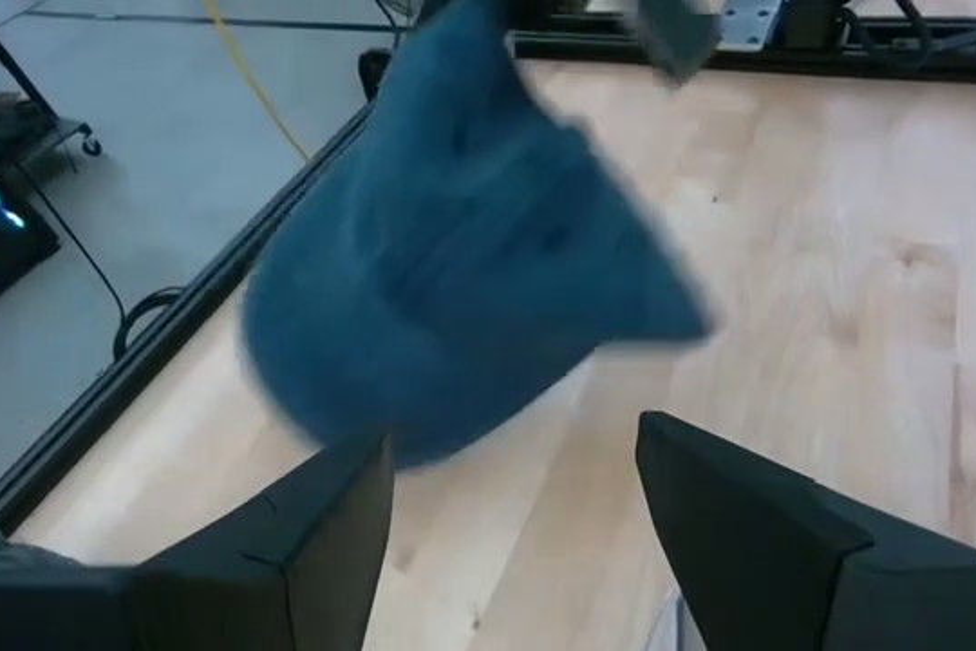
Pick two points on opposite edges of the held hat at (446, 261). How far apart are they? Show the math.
Actual size ≈ 18.3 cm
Edges: (264, 389), (597, 156)
Size in the image = √((597 − 264)² + (389 − 156)²) = 406 px
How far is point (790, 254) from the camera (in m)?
0.404
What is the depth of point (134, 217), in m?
2.222
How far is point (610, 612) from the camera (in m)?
0.283
